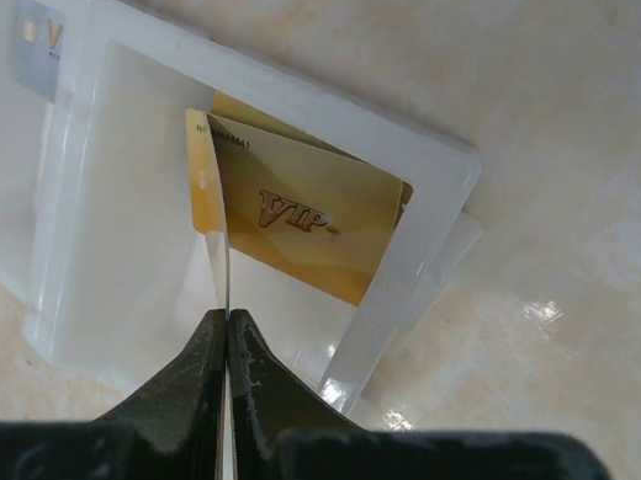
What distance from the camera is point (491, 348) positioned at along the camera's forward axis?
0.204 metres

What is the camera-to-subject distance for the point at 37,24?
23.3cm

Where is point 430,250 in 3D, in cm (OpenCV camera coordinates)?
(2.4, 0.2, 12.5)

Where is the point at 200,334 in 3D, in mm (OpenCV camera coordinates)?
(-27, 21, 118)

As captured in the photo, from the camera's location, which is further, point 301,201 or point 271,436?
point 301,201

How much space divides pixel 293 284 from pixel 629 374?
123 mm

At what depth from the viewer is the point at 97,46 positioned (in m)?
0.153

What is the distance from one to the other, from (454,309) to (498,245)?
0.029m

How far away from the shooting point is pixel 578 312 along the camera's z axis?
0.188m

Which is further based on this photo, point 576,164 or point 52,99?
point 52,99

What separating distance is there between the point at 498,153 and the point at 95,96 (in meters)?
0.133

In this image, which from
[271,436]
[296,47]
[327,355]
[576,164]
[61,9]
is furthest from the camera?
[327,355]

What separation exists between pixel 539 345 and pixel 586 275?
0.096 feet

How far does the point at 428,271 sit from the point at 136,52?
0.356 ft

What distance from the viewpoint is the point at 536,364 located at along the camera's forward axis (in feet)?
0.650

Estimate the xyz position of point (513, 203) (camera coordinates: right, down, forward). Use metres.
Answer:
(0.064, -0.012, 0.190)

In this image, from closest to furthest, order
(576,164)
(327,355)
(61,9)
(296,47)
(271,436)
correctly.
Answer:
(271,436) < (61,9) < (576,164) < (296,47) < (327,355)

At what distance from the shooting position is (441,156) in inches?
4.69

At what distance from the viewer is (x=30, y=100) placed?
26.6 cm

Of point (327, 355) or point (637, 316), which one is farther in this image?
point (327, 355)

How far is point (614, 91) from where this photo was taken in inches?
6.72

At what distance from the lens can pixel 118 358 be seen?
23.9cm

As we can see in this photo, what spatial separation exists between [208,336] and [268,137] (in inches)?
2.85
